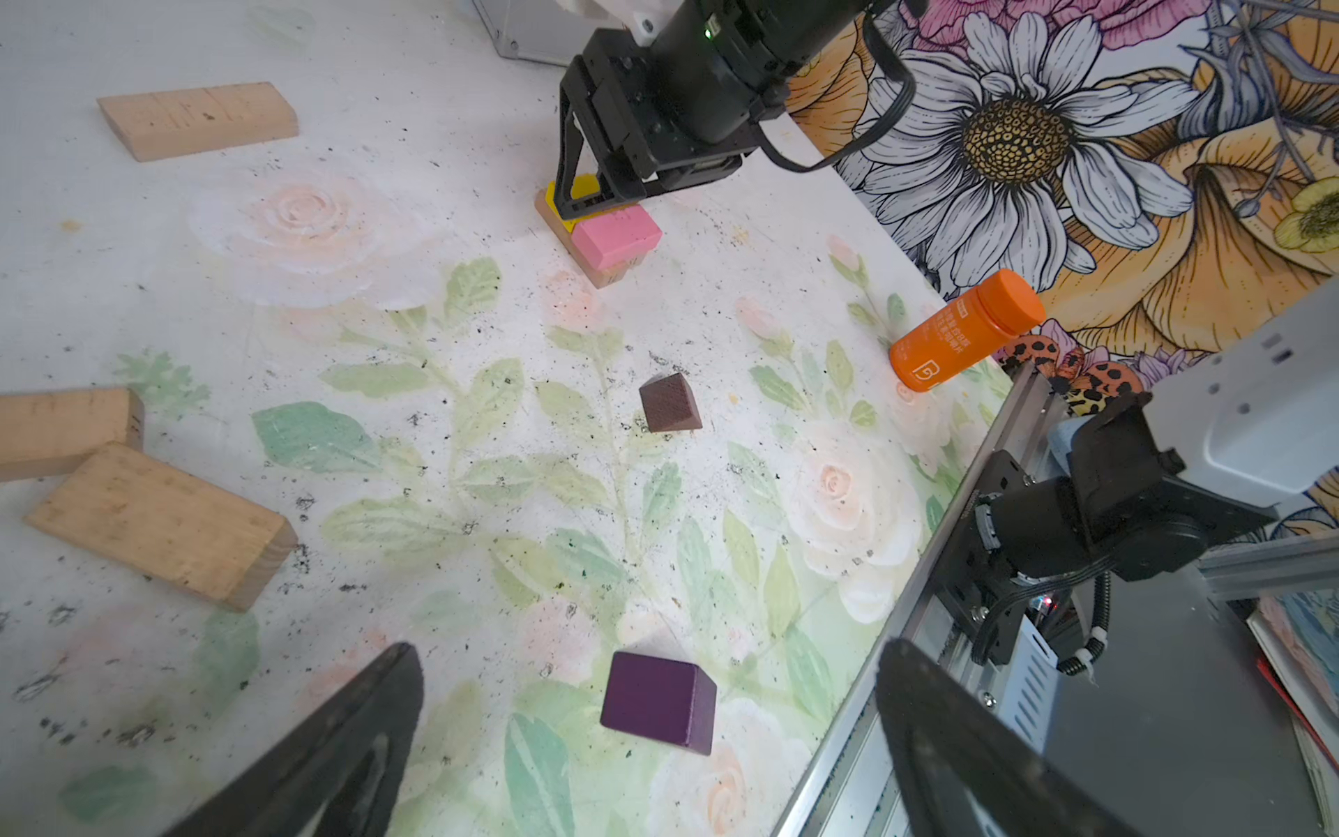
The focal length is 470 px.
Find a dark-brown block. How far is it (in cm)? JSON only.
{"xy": [667, 396], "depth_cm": 29.6}
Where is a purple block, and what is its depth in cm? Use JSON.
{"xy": [662, 692], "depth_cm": 20.8}
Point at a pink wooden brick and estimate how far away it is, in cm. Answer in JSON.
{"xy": [616, 236], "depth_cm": 31.5}
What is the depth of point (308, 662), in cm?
17.8
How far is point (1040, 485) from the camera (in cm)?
35.7
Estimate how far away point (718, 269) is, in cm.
39.8
